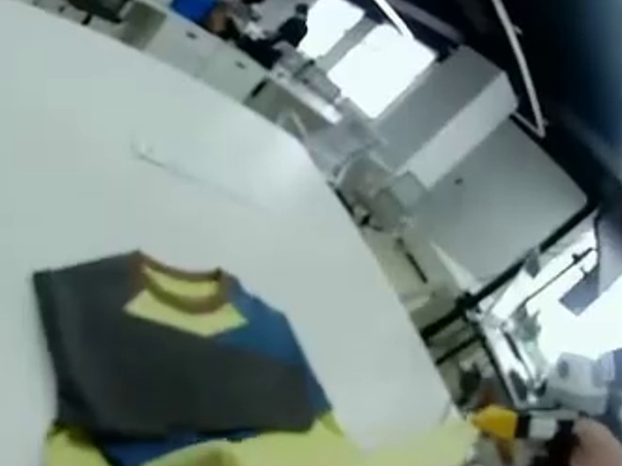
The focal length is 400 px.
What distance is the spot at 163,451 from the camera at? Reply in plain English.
The camera is 0.8 ft from the spot at 163,451.

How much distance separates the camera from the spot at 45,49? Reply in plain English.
2.0 ft from the camera.

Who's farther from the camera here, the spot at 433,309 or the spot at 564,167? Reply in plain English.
The spot at 564,167 sits farther back.

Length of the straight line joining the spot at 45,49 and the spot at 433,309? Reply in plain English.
That's roughly 7.9 ft.

